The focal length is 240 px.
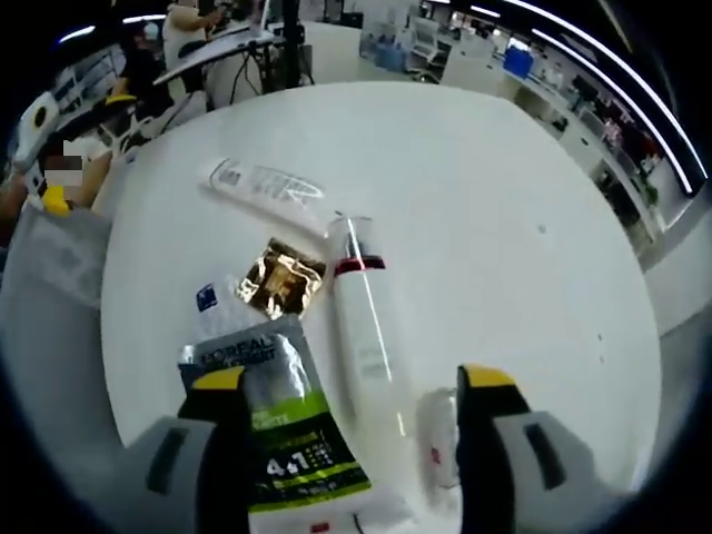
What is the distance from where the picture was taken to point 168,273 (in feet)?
0.60

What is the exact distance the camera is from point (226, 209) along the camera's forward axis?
224 millimetres

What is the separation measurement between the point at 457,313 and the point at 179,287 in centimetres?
26.3

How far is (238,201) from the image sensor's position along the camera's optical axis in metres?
0.23

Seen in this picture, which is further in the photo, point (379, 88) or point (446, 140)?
point (379, 88)

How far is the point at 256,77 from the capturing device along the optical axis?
110.8cm

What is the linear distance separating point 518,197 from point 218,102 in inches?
72.70

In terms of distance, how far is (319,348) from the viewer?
0.17 meters

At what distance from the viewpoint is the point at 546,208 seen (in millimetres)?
281

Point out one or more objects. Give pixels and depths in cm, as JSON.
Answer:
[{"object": "green sachet", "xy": [284, 429], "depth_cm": 13.4}]

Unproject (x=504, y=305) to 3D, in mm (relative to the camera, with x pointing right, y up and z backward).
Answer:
(152, -41, -199)

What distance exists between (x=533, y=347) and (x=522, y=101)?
290.1 centimetres

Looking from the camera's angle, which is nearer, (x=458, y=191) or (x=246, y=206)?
(x=246, y=206)

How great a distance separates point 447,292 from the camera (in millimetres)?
201

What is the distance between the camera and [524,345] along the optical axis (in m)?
0.18

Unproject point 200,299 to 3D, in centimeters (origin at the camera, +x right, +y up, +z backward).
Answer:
(-13.8, -3.1, -17.6)

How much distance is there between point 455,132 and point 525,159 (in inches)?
6.71
